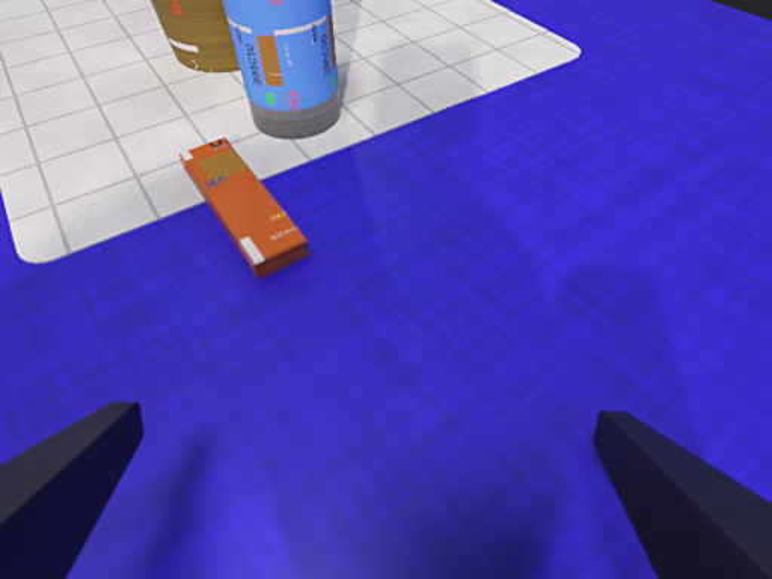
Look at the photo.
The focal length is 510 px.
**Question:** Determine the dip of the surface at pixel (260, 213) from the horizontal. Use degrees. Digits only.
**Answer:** 0

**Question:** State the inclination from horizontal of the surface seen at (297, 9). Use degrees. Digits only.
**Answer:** 90

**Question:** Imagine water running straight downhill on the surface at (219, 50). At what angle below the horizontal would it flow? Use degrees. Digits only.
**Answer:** 83

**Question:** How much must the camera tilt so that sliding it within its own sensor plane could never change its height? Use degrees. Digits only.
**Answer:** 39

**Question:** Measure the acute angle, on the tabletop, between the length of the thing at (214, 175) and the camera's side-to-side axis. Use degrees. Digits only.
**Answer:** 56

